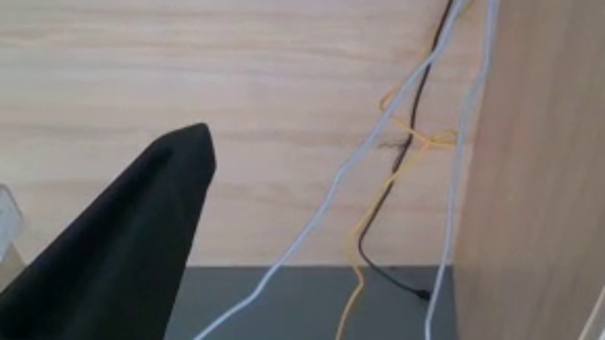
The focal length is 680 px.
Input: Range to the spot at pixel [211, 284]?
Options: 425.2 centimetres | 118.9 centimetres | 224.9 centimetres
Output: 118.9 centimetres
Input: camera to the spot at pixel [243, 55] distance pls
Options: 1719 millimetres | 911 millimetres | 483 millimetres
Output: 911 millimetres
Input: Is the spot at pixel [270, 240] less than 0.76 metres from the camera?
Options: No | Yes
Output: No
